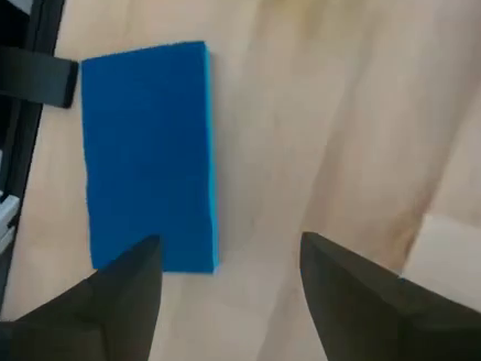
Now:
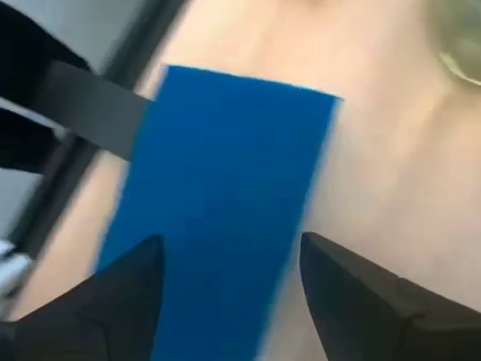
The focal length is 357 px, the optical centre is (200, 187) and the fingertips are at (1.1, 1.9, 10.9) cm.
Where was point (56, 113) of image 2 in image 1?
[2, 86]
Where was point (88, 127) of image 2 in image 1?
[28, 89]
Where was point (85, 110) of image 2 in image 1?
[22, 78]
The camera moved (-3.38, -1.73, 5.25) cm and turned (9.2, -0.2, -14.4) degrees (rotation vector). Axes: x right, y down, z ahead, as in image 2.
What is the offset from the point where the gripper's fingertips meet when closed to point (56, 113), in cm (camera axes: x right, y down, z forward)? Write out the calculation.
In image 1: (2, 86)
Lens distortion: small, but the point shifts too little to triangulate reliably
Estimated depth ~ 13.8 cm
Right of the camera = (x - centre x) * depth / focal length = (56 - 200) * 13.8 / 357 = -5.6 cm
Down from the camera = (y - centre y) * depth / focal length = (113 - 187) * 13.8 / 357 = -2.9 cm
Offset = (right, down, depth) - fingertips = (-5.6, -2.9, 13.8) - (1.1, 1.9, 10.9) = (-6.7, -4.8, 2.9) cm
Is that point where the fingertips would close? no
